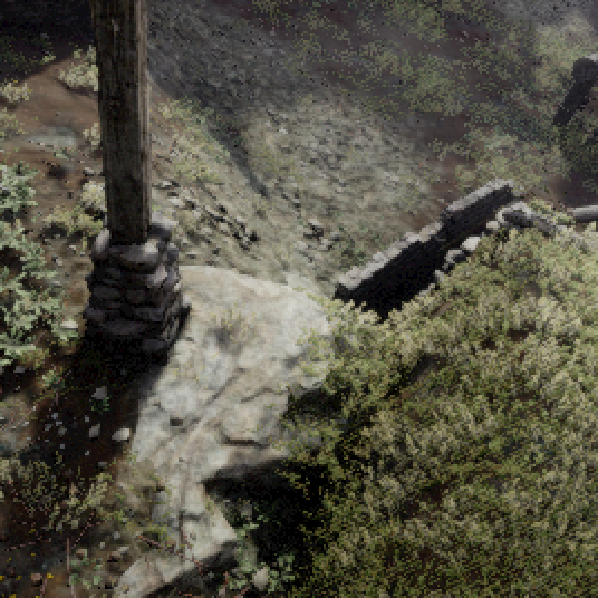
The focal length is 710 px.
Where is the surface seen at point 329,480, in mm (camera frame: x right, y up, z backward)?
(349, -1616, -7003)

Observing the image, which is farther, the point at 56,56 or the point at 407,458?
the point at 56,56

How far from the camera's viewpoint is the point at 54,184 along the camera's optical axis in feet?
29.1

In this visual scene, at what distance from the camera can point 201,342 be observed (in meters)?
7.65

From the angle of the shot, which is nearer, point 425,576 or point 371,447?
point 425,576

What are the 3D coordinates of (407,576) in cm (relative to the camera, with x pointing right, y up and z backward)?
(93, -218, -610)

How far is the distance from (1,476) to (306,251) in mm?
5890

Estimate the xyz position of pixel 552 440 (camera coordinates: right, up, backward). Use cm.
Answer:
(229, -127, -637)

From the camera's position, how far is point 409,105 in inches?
590

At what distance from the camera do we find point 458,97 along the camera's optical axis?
617 inches

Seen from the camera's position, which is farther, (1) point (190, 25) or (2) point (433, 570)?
(1) point (190, 25)

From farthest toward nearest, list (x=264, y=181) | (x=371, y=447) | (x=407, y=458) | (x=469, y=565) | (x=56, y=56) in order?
(x=264, y=181) → (x=56, y=56) → (x=371, y=447) → (x=407, y=458) → (x=469, y=565)

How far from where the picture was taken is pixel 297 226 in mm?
11920

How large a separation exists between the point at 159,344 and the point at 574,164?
36.6ft

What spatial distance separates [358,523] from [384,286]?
5138 millimetres

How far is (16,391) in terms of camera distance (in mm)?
6866

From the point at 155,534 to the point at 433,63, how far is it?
1207 cm

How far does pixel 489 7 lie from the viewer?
18518 mm

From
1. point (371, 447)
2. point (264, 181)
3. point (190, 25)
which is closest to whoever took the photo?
point (371, 447)

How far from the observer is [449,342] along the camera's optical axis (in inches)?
301

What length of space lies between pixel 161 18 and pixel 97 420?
9.35 m

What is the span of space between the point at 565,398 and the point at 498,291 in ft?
5.53

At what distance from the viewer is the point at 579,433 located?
6306 mm
